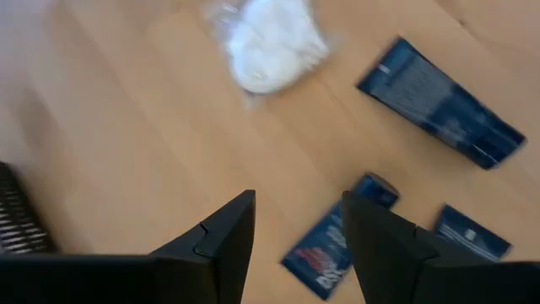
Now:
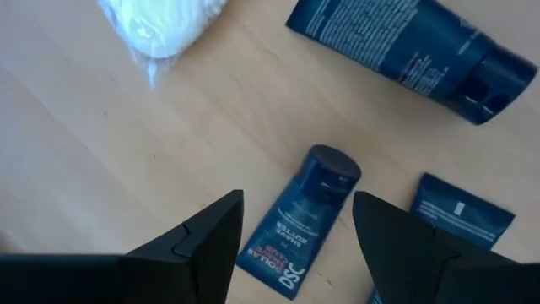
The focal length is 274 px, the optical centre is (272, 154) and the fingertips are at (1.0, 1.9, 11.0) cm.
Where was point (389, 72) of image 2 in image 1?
[427, 127]
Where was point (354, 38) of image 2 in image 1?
[406, 102]
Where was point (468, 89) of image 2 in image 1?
[482, 145]
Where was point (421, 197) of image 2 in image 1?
[442, 221]
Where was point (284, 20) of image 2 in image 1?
[352, 82]
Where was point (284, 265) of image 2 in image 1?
[327, 265]
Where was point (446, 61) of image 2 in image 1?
[469, 125]
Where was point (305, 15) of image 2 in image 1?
[372, 83]
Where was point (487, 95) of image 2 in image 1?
[494, 151]
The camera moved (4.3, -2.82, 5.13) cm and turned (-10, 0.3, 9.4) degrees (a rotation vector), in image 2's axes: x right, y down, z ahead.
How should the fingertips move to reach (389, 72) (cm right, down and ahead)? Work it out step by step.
Same point in image 1: (427, 127)
Lens distortion: small
With the camera's turn undone = (427, 127) rotated by (10, -0.3, -9.4) degrees = (421, 51)
Parallax in x = 421 - 389 = 32 px
Pixels from centre = 421 - 272 = 149 px
Depth = (focal length × move right - pixels from centre × move ahead) / parallax = (274 × 4.3 - 149 × 5.13) / 32 = (1178.2 - 764.37) / 32 = 413.83 / 32 = 12.9 cm
Right of the camera = (x - centre x) × depth / focal length = (389 - 272) × 12.9 / 274 = 5.5 cm
Down from the camera = (y - centre y) × depth / focal length = (72 - 154) × 12.9 / 274 = -3.9 cm
From the fingertips = (right, down, depth) - fingertips = (5.5, -3.9, 12.9) - (1.0, 1.9, 11.0) = (4.5, -5.8, 1.9) cm
Between the fingers? no
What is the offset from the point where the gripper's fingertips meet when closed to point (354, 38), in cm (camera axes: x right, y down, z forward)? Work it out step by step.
Same point in image 1: (406, 102)
Lens distortion: small
With the camera's turn undone = (406, 102) rotated by (10, -0.3, -9.4) degrees = (397, 28)
Parallax in x = 397 - 354 = 43 px
Pixels from centre = 397 - 272 = 125 px
Depth = (focal length × move right - pixels from centre × move ahead) / parallax = (274 × 4.3 - 125 × 5.13) / 43 = (1178.2 - 641.25) / 43 = 536.95 / 43 = 12.5 cm
Right of the camera = (x - centre x) × depth / focal length = (354 - 272) × 12.5 / 274 = 3.7 cm
Down from the camera = (y - centre y) × depth / focal length = (38 - 154) × 12.5 / 274 = -5.3 cm
From the fingertips = (right, down, depth) - fingertips = (3.7, -5.3, 12.5) - (1.0, 1.9, 11.0) = (2.7, -7.2, 1.5) cm
Between the fingers? no
